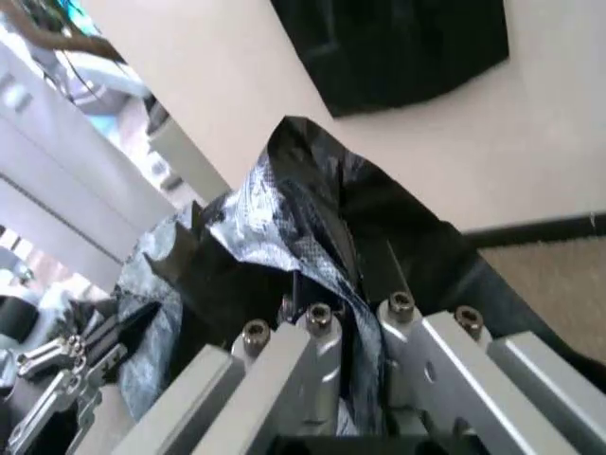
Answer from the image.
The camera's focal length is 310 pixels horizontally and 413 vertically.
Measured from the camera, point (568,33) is 41.4 cm away.
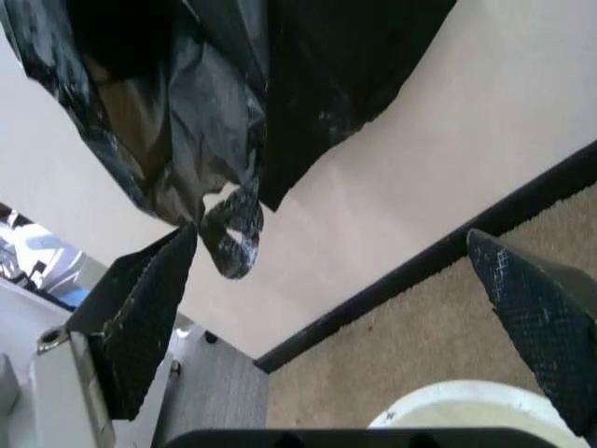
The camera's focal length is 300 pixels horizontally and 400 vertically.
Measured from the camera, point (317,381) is 68.4 cm away.
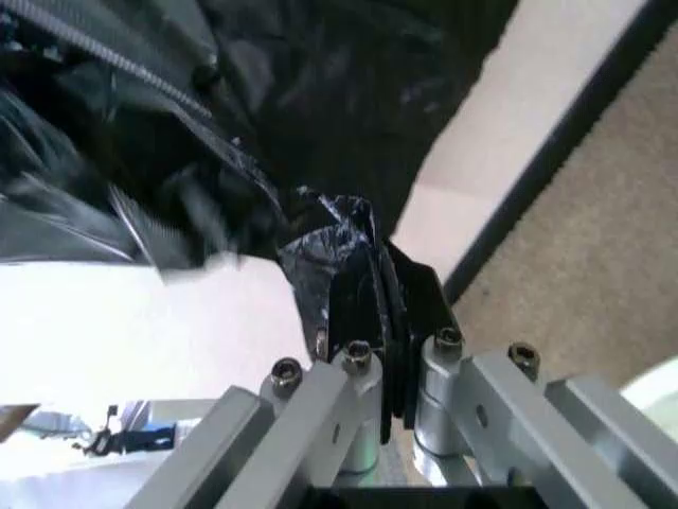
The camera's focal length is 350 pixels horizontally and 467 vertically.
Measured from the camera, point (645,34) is 38.4 cm away.
